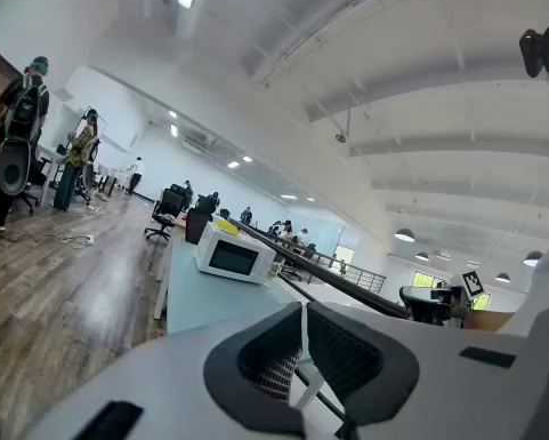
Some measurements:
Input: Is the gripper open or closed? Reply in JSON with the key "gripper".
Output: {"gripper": "closed"}
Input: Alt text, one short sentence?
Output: A gripper's view of a bright, open workspace with a white microwave on a table.
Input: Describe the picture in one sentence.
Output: A tilted wide-angle view shows a large white room with a wood-look floor, several people standing or working in the background, and a white microwave on a table beyond a black gripper.
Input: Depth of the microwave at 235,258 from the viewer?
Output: about 1.02 m
